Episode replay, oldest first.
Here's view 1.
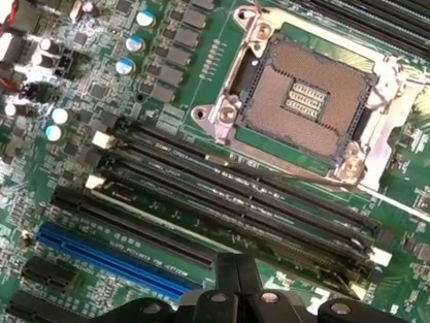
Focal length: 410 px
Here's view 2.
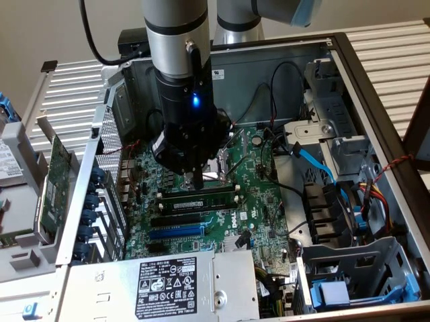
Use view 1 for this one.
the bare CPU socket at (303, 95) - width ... 5.7 cm
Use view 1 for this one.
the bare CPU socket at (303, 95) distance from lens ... 21.3 cm
